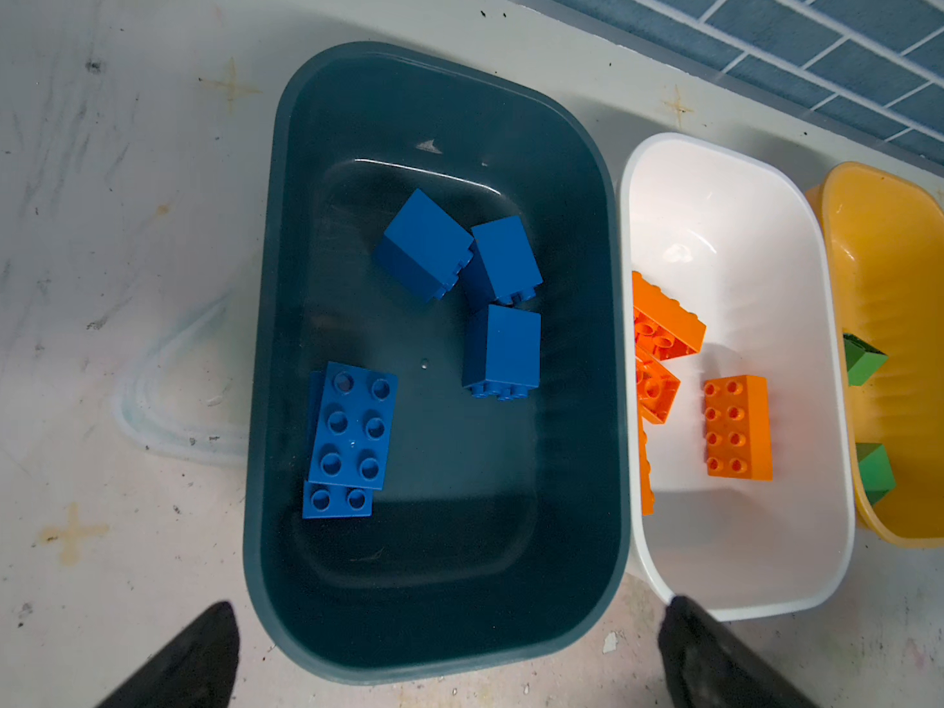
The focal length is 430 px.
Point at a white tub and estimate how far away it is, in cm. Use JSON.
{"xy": [744, 545], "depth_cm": 28.5}
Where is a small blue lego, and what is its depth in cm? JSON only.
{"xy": [423, 253], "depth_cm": 21.9}
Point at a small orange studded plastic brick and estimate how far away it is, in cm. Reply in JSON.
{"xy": [736, 398], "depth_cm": 29.1}
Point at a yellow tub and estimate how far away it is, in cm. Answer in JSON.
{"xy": [895, 260], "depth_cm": 35.3}
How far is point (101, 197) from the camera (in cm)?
20.6
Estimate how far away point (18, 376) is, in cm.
18.6
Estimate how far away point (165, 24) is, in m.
0.23
